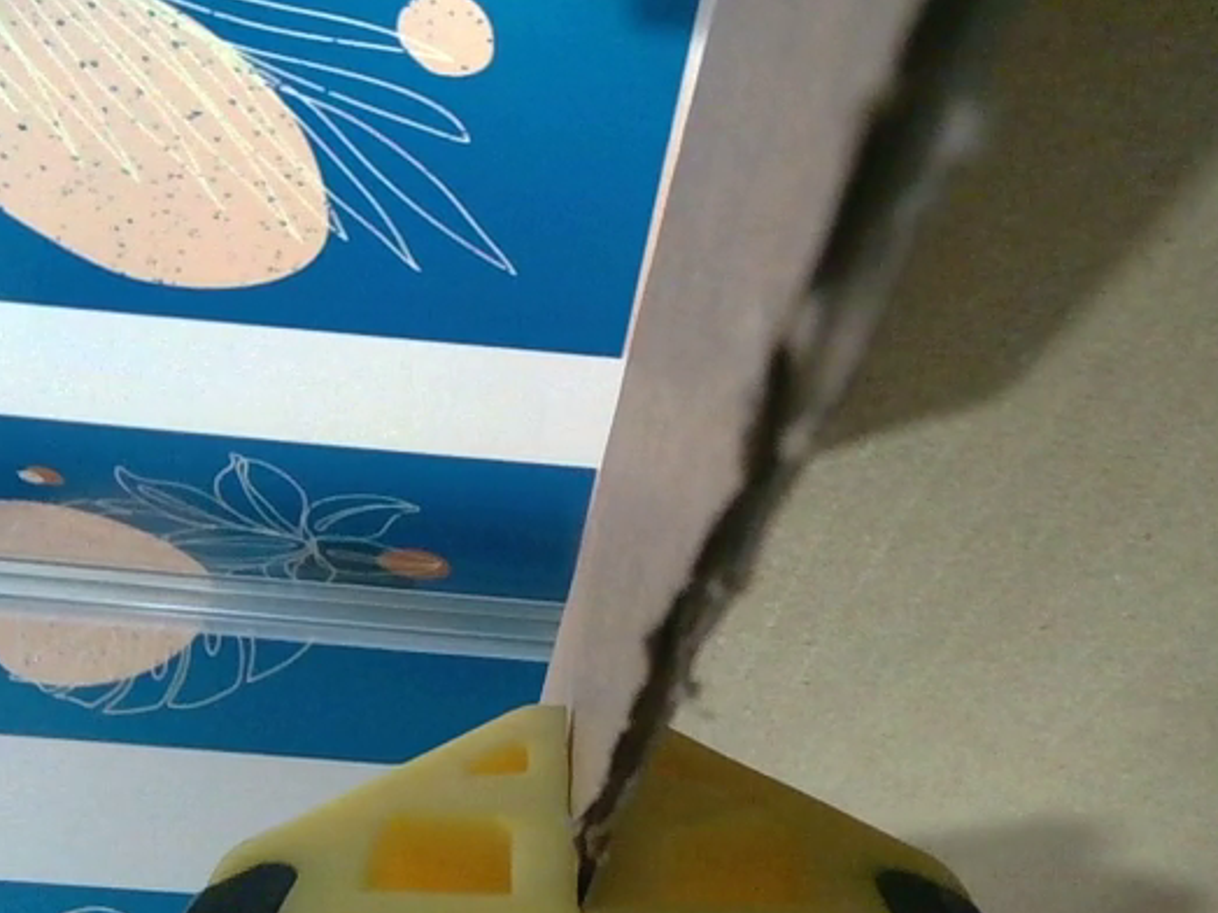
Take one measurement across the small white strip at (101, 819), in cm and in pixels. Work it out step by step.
Real size ≈ 11.0 cm
Edges: (97, 887), (107, 743)
Size in pixels = √((107 - 97)² + (887 - 743)²) = 144 px
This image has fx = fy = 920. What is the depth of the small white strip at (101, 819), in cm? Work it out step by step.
Depth = focal length · real size / size in pixels = 920 · 11.0 / 144 = 70.3 cm
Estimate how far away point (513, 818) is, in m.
0.071
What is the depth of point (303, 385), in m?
0.536
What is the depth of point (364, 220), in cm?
41.6
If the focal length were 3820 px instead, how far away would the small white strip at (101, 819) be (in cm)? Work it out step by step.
Depth = focal length · real size / size in pixels = 3820 · 11.0 / 144 = 291.8 cm
